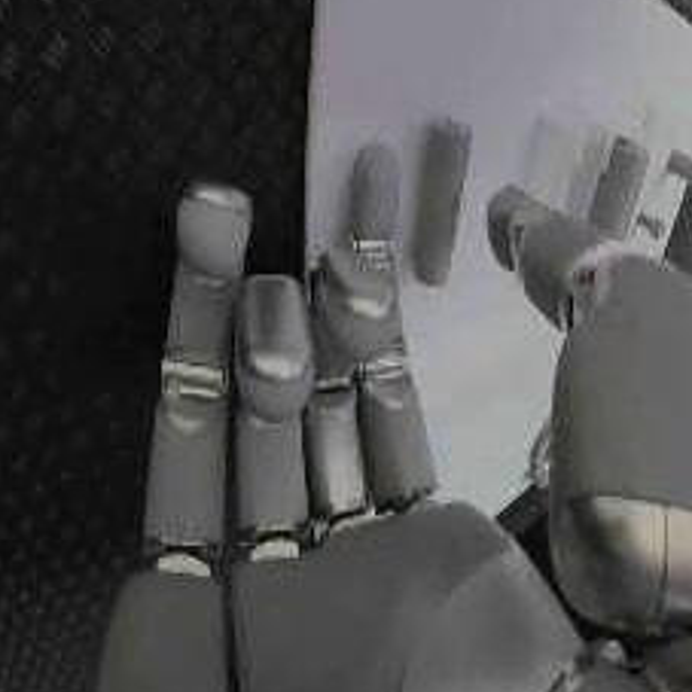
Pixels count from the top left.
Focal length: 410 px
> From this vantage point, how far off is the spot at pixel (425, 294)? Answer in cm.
around 17.6 cm
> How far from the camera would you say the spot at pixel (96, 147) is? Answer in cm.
around 9.6 cm
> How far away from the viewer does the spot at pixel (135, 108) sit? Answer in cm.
around 9.6 cm
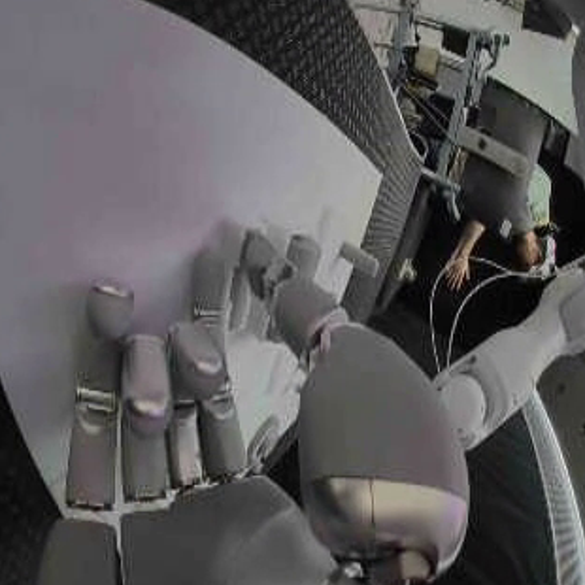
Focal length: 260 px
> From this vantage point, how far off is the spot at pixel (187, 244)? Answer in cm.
around 11.5 cm
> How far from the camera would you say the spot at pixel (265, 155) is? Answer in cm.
around 13.8 cm
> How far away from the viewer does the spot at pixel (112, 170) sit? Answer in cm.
around 7.2 cm
